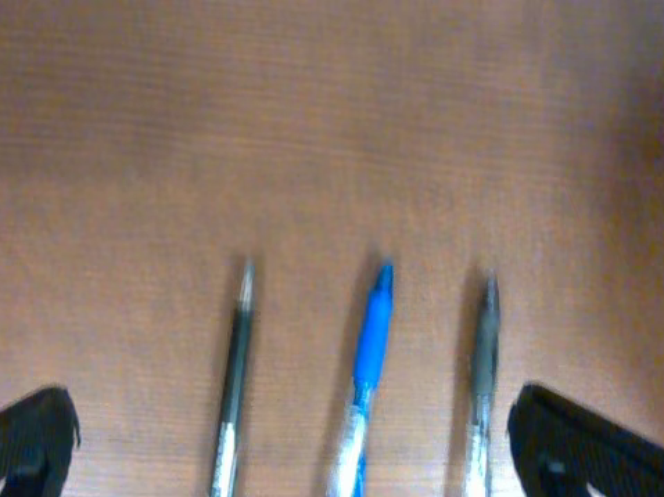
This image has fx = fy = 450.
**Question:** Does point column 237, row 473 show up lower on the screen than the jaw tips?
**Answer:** Yes.

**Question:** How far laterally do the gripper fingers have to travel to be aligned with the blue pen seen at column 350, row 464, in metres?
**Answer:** Right by 0.024 m.

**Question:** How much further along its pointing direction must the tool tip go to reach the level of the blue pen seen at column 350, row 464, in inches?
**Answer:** 2.8 in.

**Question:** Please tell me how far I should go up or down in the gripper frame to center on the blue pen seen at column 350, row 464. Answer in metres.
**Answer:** Down by 0.106 m.

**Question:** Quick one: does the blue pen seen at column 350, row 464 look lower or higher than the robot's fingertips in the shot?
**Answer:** Lower.

